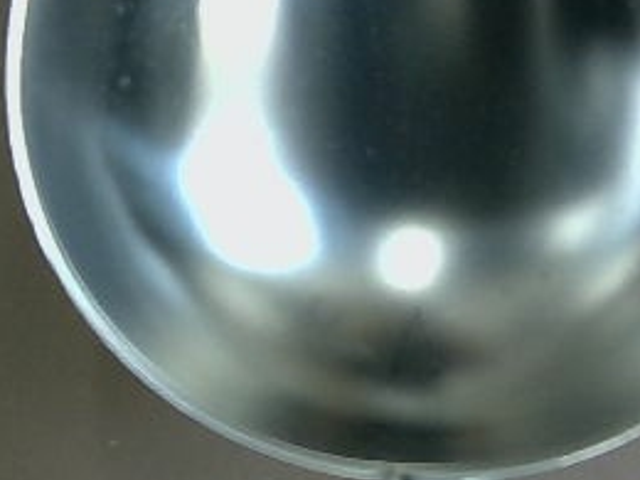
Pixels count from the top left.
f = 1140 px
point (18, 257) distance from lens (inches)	7.8
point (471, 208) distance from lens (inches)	6.1
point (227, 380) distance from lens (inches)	5.6
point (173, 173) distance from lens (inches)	5.9
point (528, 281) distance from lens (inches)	6.0
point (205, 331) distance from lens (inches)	5.8
